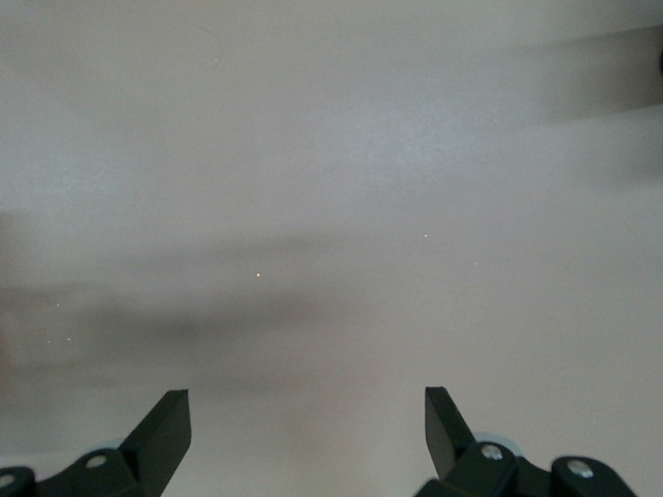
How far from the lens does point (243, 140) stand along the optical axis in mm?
552

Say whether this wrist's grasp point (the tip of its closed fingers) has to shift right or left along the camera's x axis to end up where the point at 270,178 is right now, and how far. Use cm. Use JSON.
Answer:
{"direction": "left", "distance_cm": 7.7}

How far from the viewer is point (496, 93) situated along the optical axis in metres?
0.53

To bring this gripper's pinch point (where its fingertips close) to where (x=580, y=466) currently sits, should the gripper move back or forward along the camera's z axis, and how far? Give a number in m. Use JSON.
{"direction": "back", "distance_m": 0.068}

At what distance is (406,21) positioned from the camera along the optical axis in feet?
1.70

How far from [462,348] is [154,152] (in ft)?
1.73

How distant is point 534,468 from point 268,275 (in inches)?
19.73

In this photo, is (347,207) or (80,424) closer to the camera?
(347,207)

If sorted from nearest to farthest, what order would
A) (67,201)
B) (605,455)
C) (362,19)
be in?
(362,19), (67,201), (605,455)

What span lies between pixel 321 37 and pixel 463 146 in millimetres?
238

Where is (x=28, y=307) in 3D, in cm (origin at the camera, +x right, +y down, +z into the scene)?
(-46.7, 8.7, 60.7)

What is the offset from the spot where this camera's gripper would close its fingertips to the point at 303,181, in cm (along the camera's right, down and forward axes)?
(-3.2, -15.5, 39.6)

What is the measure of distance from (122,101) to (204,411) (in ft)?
1.55

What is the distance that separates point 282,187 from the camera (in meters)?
0.56

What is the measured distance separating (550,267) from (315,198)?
34.9cm

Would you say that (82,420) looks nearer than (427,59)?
No

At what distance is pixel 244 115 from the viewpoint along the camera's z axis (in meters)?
0.55

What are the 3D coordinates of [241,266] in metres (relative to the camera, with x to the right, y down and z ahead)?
(-0.134, 0.024, 0.585)

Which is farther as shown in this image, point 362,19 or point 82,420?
point 82,420

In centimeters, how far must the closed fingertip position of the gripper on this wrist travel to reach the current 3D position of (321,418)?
50.3

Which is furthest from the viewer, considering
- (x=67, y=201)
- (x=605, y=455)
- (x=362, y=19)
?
(x=605, y=455)

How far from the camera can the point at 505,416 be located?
61.2 centimetres

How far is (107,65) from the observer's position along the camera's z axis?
1.773 ft

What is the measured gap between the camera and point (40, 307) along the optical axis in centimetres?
60.6

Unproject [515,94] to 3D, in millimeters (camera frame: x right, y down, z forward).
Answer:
(241, -207, 529)

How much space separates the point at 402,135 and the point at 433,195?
9.3 centimetres

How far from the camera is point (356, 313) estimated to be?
59.1 cm
